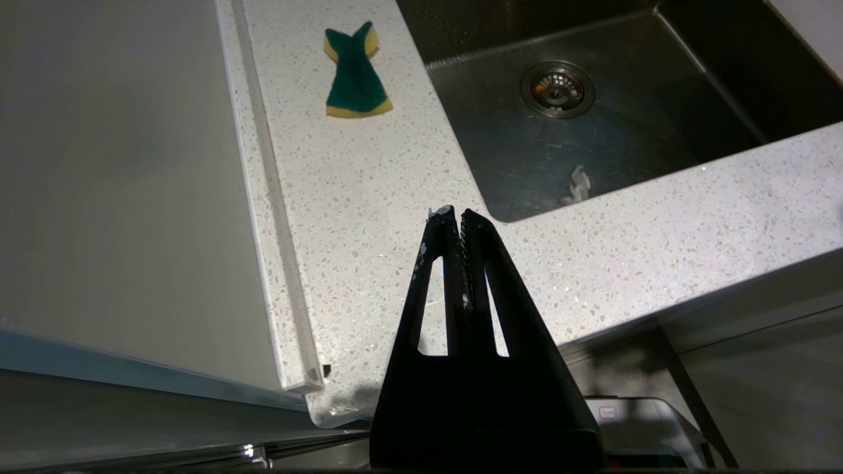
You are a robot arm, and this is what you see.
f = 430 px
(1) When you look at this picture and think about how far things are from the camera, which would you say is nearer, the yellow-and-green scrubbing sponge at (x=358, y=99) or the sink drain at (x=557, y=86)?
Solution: Should be the yellow-and-green scrubbing sponge.
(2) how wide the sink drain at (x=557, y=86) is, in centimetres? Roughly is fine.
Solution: Roughly 11 centimetres.
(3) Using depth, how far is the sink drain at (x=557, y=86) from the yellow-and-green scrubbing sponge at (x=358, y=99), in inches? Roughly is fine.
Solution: approx 16 inches
